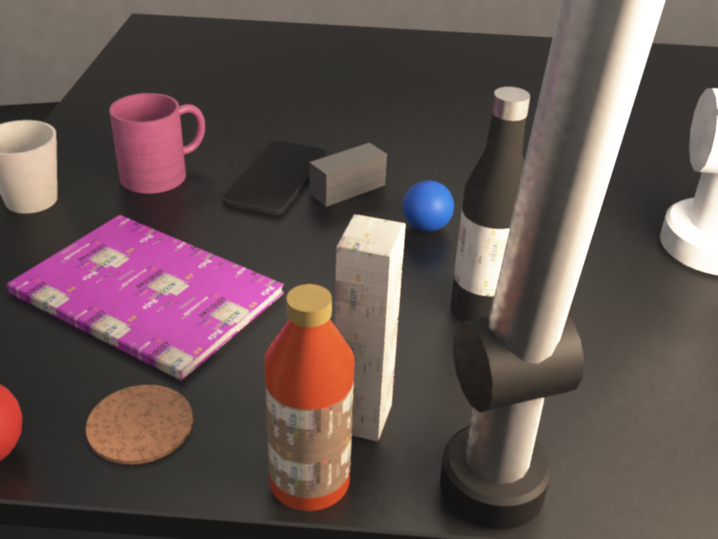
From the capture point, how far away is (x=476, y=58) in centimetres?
138.1

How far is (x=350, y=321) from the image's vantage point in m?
0.646

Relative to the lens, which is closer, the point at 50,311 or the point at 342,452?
the point at 342,452

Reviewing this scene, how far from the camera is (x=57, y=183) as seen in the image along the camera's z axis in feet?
3.373

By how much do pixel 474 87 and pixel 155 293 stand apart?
2.131 feet

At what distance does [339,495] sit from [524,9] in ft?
10.484

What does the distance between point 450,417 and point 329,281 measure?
0.718 feet

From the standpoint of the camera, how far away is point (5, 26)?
3.117 m

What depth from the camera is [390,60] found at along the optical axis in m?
1.364

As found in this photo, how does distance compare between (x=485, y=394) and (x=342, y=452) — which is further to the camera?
(x=342, y=452)

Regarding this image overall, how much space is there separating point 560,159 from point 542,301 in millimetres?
102

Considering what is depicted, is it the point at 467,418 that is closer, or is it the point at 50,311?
the point at 467,418

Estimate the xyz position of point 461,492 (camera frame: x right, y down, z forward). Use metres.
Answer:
(0.075, 0.165, 0.637)

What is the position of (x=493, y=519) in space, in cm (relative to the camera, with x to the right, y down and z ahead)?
(9.9, 18.4, 63.5)

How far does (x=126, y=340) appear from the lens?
0.789m

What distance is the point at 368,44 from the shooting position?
4.641 ft

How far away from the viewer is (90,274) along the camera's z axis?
0.867 m
